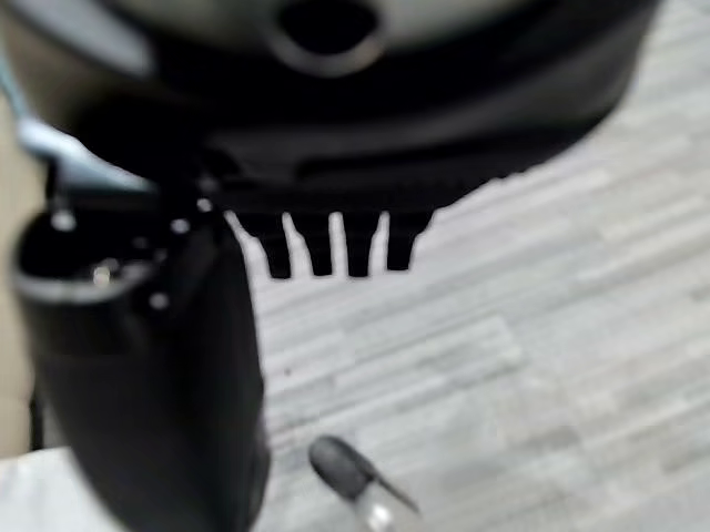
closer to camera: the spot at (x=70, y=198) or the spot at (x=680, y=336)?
The spot at (x=70, y=198)
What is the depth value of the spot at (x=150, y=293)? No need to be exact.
0.06 metres
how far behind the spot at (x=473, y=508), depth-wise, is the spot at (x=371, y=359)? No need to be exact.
0.12 metres
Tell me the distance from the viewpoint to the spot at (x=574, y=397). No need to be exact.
0.55 metres
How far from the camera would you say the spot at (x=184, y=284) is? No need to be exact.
0.07 metres
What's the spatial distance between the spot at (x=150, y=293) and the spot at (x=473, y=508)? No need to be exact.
0.61 metres
